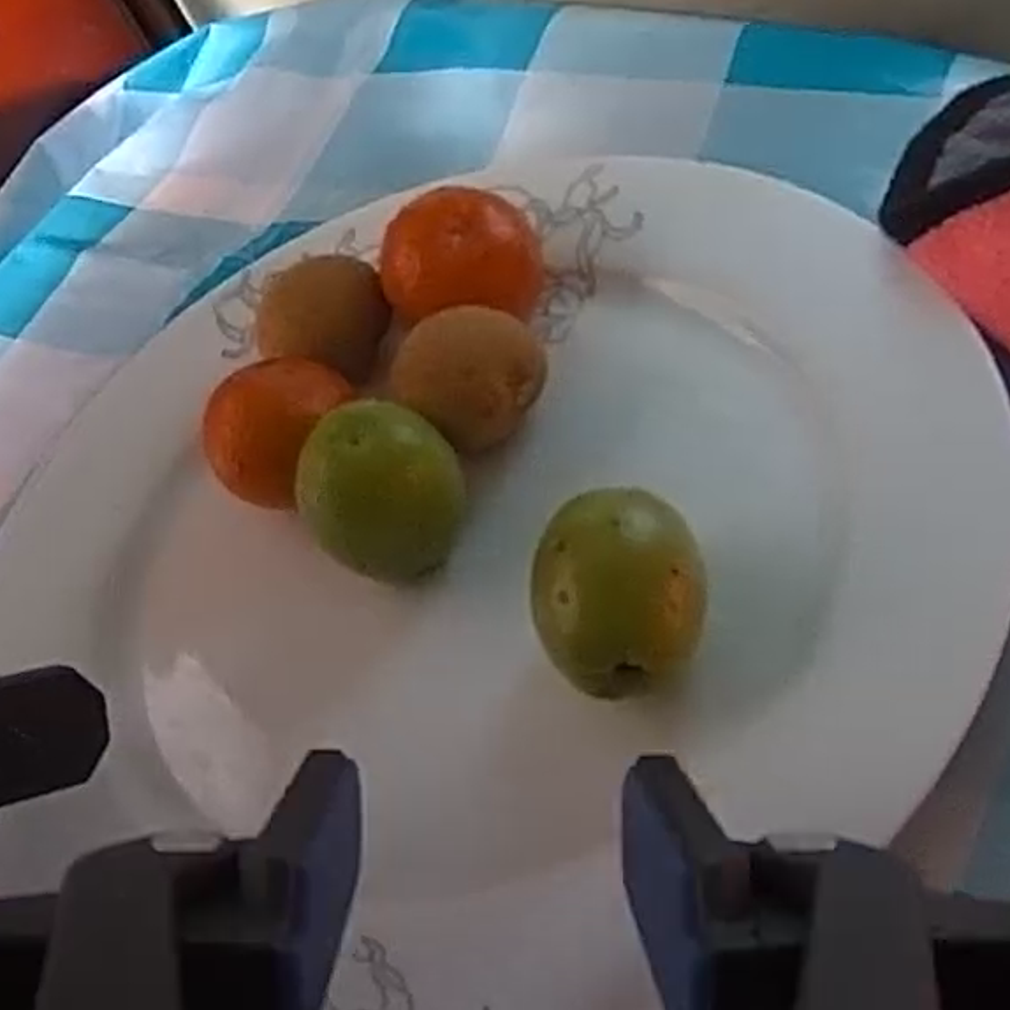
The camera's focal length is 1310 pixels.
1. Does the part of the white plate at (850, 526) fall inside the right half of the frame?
yes
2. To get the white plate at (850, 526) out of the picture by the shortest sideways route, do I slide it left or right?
right
